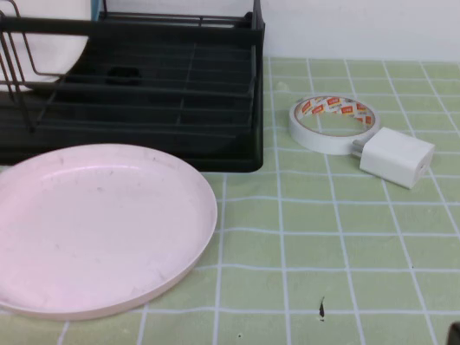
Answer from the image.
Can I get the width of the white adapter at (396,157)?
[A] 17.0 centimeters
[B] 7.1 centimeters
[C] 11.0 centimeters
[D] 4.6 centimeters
D
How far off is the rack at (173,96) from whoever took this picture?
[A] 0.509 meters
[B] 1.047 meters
A
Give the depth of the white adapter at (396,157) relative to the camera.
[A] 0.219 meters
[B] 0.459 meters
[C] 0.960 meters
B
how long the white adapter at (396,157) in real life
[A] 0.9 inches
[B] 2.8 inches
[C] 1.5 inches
B
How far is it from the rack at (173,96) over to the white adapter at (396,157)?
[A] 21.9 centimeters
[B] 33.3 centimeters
A
